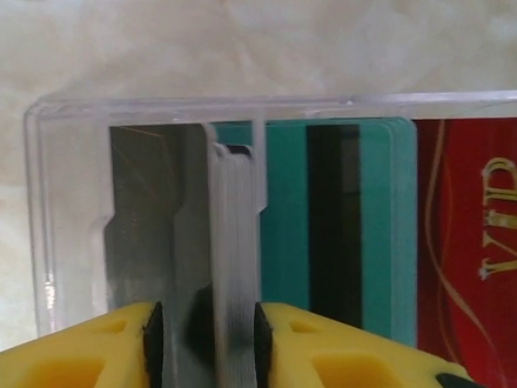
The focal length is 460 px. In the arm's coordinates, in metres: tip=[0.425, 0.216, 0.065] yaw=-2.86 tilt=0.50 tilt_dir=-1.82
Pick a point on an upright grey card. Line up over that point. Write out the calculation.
Upright grey card: at (233, 216)
Going straight down, the gripper lands at: (210, 325)
Gap right in the image ≈ 0.004 m
Gap up in the image ≈ 0.023 m
Image right, in the arm's axes = (cos(yaw), sin(yaw)) = (cos(-2.86), sin(-2.86)) = (-0.961, -0.278)
Image up, in the arm's axes = (-sin(yaw), cos(yaw)) = (0.278, -0.961)
Move = gap right × image right + gap up × image up = 0.004 × (-0.961, -0.278) + 0.023 × (0.278, -0.961) = (0.003, -0.023) m
New position = tip + move = (0.425, 0.216) + (0.003, -0.023) = (0.428, 0.193) m
Length of the move = √(0.003² + (-0.023)²) = 0.023 m
Lined up already (within 0.02 m)? 0.023 ≥ 0.02, so no
